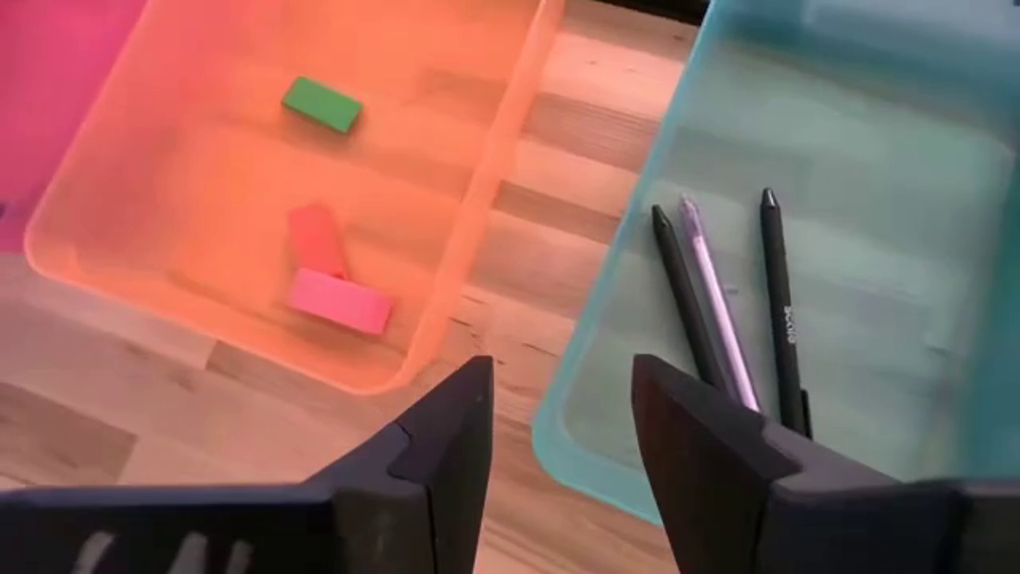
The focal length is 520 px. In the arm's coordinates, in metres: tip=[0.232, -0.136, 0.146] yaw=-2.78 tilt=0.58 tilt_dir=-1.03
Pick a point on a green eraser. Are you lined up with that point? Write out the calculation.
Green eraser: at (321, 106)
Going straight down, the gripper lands at: (576, 390)
Error right in the image ≈ -0.142 m
Error up in the image ≈ 0.161 m
Image right, in the arm's axes = (cos(yaw), sin(yaw)) = (cos(-2.78), sin(-2.78)) = (-0.935, -0.354)
Image up, in the arm's axes = (-sin(yaw), cos(yaw)) = (0.354, -0.935)
Move = error right × image right + error up × image up = -0.142 × (-0.935, -0.354) + 0.161 × (0.354, -0.935) = (0.190, -0.100) m
Target = tip + move = (0.232, -0.136) + (0.190, -0.100) = (0.422, -0.236) m
Distance to move = √(0.190² + (-0.100)²) = 0.215 m
Lined up (within 0.02 m)? 0.215 ≥ 0.02, so no
